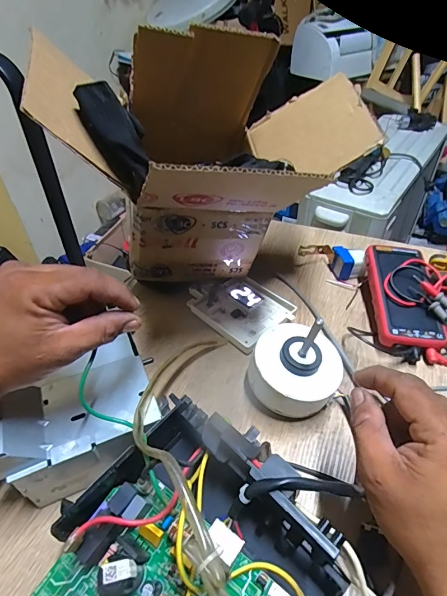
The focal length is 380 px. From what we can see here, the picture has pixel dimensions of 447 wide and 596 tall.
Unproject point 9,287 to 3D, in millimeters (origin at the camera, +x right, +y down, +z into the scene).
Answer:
(-142, -7, 253)

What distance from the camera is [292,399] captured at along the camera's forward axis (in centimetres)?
35.6

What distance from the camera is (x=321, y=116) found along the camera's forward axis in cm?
43.0

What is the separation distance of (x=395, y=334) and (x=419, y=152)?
3.387 ft

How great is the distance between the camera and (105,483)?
289 mm

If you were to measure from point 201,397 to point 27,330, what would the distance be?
0.209 m

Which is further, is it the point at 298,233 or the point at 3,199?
the point at 3,199

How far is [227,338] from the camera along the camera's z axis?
1.530 feet

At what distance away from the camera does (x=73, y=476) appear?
0.328 m

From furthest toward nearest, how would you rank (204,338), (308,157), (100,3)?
(100,3)
(204,338)
(308,157)

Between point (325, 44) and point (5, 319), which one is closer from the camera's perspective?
point (5, 319)

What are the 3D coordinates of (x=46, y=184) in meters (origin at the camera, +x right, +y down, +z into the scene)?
(-0.359, -0.231, 0.771)

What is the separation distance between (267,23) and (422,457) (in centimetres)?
186.0

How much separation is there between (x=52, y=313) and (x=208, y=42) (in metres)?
0.300

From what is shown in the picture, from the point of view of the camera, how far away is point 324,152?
40.8 cm

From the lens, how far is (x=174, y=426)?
1.055 feet

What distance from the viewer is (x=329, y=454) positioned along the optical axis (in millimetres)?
365

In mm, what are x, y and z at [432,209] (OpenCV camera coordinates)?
(906, -382, 1648)

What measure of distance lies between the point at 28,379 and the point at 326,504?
0.267 m

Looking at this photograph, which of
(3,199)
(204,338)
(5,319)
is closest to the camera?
(5,319)

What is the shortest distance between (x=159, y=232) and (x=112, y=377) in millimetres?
162

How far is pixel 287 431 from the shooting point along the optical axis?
38.4 centimetres
